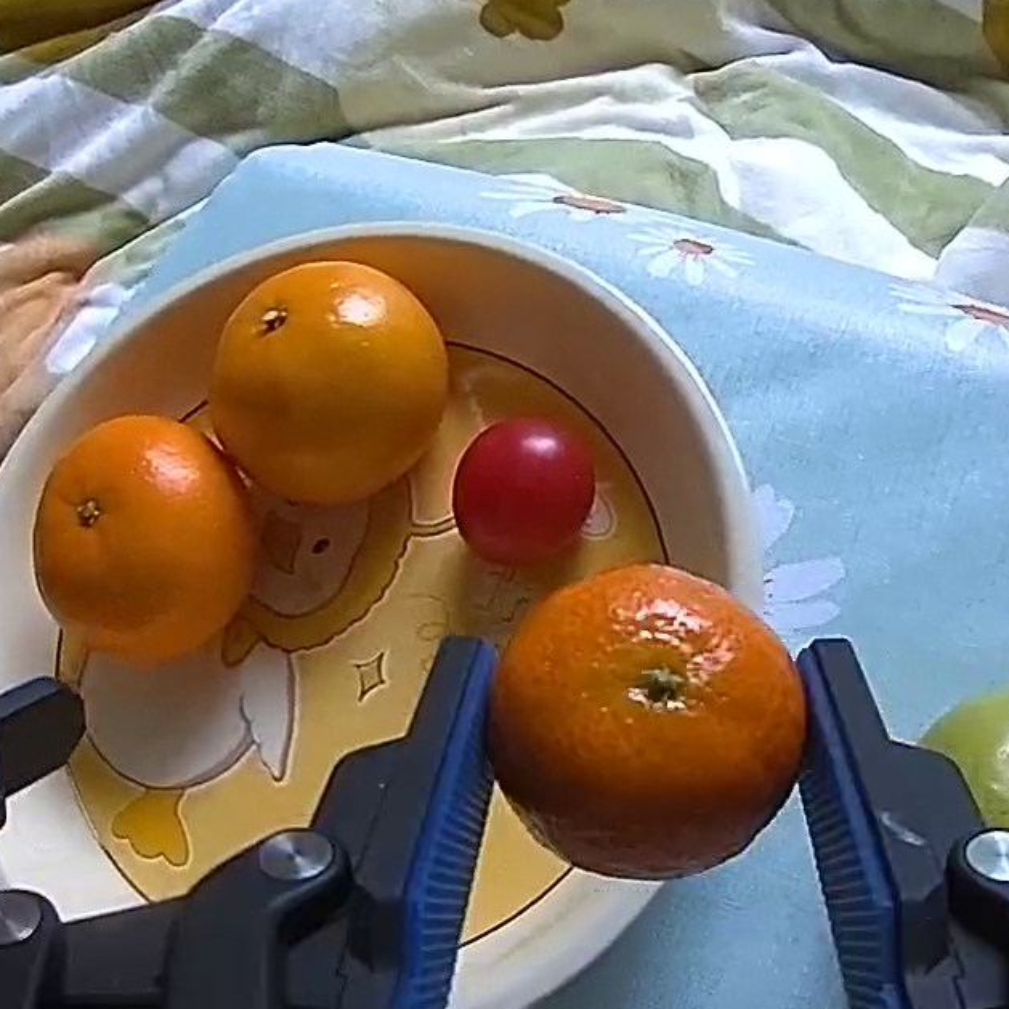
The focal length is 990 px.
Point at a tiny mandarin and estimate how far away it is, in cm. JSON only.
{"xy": [648, 705], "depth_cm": 9.7}
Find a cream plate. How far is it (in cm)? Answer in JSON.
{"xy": [202, 756], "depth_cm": 20.8}
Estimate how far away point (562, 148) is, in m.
0.52
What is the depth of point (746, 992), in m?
0.18
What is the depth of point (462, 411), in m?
0.25
